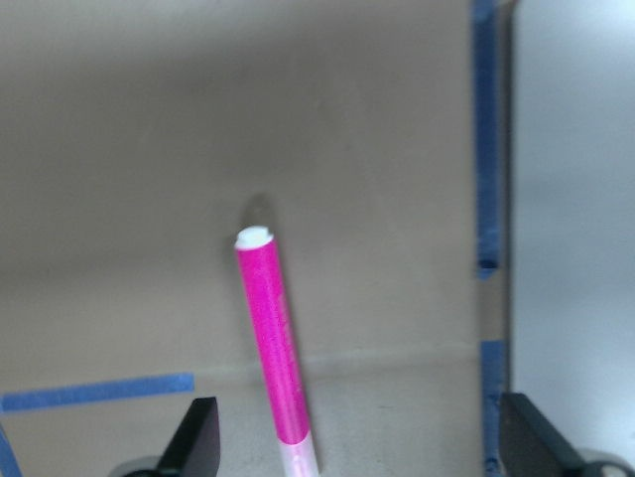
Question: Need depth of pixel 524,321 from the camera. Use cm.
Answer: About 20.9 centimetres

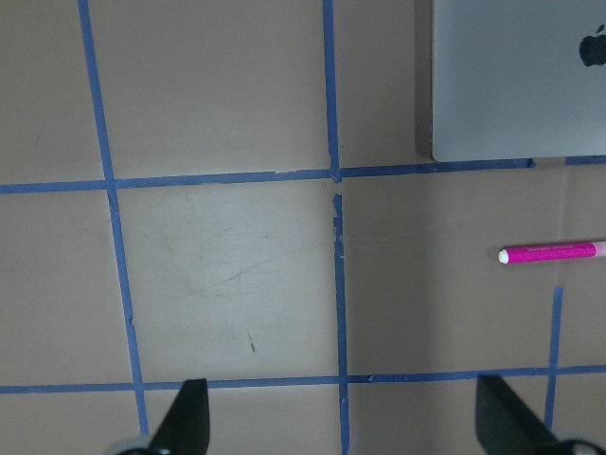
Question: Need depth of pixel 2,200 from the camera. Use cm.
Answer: About 47.0 centimetres

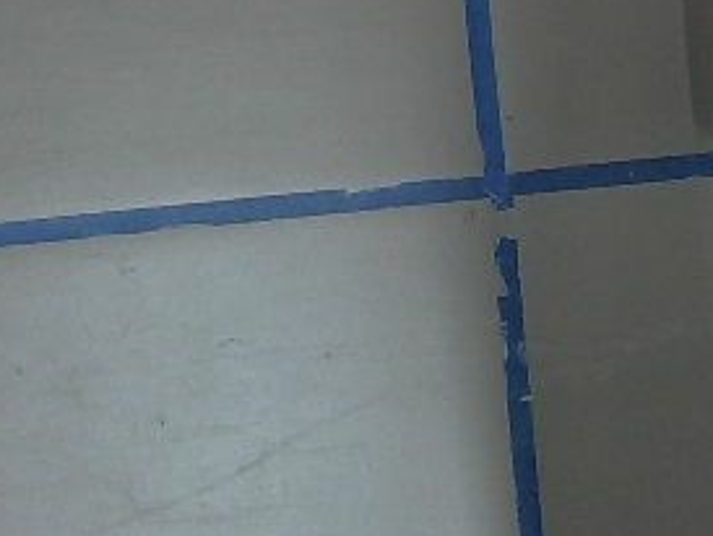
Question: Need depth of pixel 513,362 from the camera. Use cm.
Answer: About 50.7 centimetres

